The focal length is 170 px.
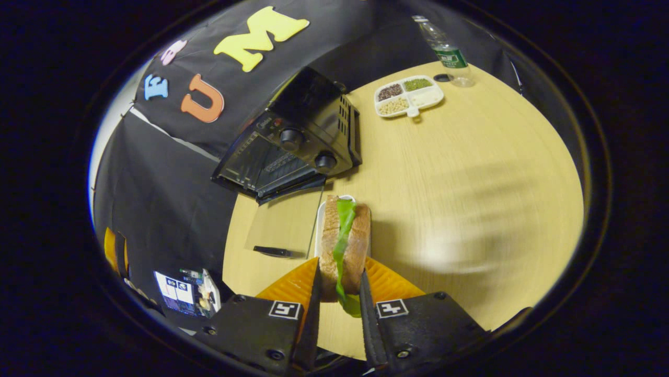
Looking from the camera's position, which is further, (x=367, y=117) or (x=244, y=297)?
(x=367, y=117)

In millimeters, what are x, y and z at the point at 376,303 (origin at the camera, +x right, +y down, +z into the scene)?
(21, 65, 67)

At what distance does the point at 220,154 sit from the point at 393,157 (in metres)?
1.091

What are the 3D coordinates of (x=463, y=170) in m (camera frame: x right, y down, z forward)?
(0.170, -0.031, 0.175)

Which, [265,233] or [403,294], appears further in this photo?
[265,233]

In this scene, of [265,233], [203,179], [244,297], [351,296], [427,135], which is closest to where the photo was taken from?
[244,297]

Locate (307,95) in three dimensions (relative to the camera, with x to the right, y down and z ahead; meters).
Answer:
(-0.048, -0.181, 0.233)

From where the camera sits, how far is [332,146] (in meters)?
0.245

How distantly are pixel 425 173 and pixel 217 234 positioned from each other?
49.70 inches

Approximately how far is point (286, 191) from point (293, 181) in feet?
0.129

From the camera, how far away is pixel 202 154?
0.810 m

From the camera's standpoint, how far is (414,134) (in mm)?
254

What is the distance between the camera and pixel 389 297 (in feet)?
0.248

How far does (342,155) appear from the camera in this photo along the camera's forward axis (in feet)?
0.858

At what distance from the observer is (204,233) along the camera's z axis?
89.2 cm

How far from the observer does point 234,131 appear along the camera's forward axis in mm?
717

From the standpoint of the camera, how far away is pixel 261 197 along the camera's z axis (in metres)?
0.447

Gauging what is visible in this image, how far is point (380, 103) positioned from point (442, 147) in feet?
0.623

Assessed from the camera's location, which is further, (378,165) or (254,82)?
(254,82)

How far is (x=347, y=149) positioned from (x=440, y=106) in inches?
8.29

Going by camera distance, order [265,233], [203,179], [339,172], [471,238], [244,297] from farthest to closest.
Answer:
[203,179] > [265,233] > [339,172] > [471,238] > [244,297]

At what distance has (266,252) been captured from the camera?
29.2 cm

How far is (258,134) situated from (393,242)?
0.255m
